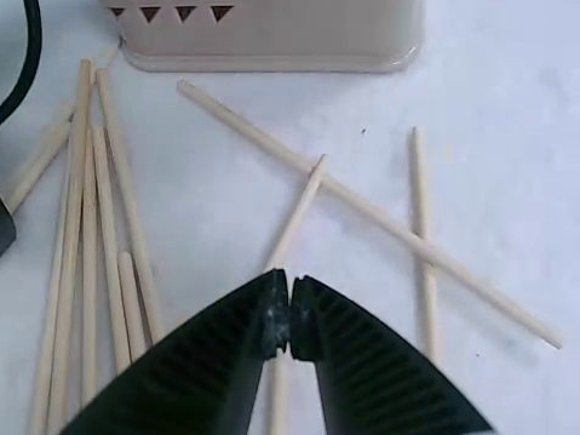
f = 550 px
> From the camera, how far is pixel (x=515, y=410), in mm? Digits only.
185
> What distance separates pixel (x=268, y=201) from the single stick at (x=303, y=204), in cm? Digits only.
1.6
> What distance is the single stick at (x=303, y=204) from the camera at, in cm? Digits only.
23.1
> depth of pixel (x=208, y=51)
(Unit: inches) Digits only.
10.2
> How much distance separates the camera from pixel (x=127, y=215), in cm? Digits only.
24.3
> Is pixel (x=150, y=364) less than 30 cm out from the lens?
Yes.
